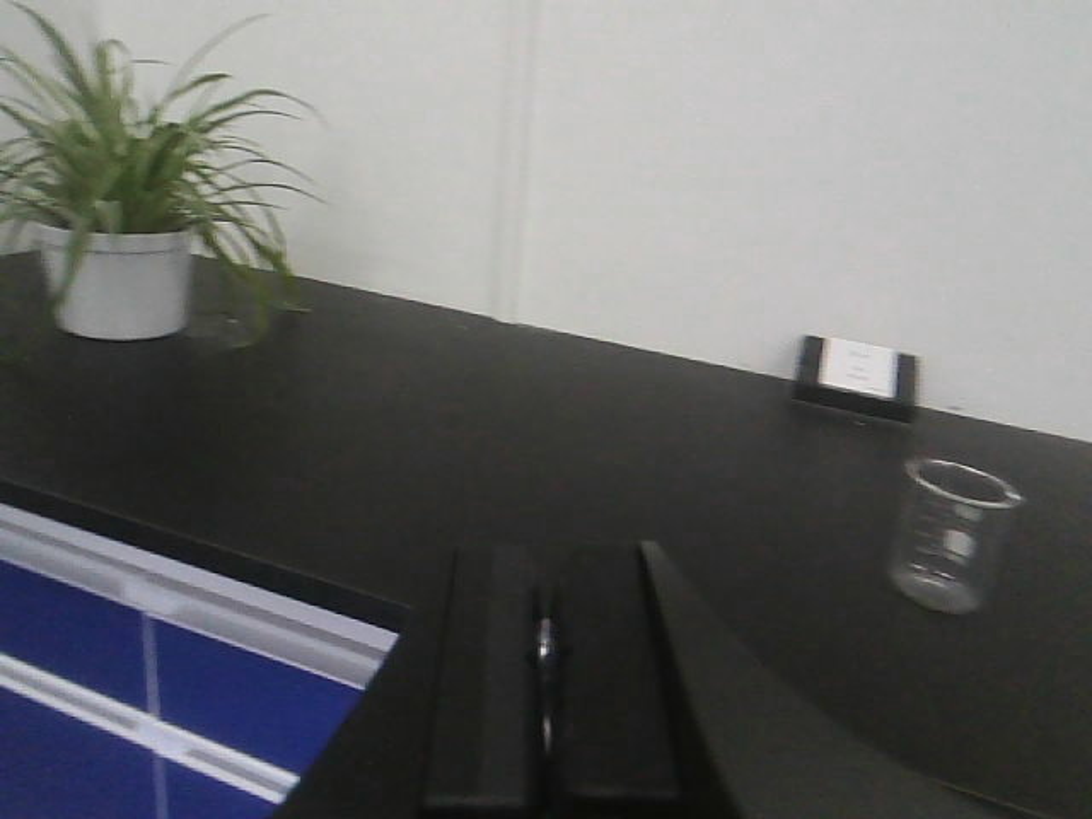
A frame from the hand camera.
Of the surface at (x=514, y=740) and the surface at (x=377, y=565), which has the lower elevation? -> surface at (x=377, y=565)
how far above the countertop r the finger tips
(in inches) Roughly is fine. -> 11
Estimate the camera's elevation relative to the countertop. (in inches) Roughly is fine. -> 14
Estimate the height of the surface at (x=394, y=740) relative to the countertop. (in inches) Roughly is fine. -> 11
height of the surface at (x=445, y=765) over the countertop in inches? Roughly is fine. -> 11
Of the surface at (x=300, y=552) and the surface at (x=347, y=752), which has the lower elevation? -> surface at (x=300, y=552)
